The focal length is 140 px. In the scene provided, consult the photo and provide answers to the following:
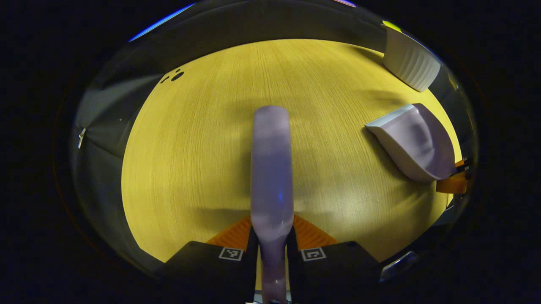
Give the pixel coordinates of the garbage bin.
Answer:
(409, 63)

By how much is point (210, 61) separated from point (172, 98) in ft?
0.587

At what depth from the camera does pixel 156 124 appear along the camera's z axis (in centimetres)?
21.8

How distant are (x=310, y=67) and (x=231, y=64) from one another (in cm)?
18.7

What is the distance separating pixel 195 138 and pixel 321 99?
0.204 meters

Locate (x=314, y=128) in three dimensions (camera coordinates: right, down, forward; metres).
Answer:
(0.057, -0.040, 0.167)

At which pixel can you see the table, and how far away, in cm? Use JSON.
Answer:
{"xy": [190, 160], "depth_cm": 17.1}

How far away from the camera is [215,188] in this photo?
153 mm

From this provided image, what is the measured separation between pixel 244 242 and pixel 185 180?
0.438 feet

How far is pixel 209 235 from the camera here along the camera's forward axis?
0.131m

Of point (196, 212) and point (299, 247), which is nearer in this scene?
point (299, 247)

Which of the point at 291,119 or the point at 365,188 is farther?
the point at 291,119

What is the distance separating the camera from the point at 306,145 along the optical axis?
160 millimetres

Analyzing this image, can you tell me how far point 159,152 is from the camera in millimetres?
187

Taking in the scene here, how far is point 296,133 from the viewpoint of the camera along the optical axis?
0.548 ft

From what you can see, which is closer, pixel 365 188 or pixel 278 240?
pixel 278 240

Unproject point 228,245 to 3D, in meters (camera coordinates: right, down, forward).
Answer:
(-0.030, 0.073, 0.072)

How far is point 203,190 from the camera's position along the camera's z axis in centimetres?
15.4

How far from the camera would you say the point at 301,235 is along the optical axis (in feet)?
0.277
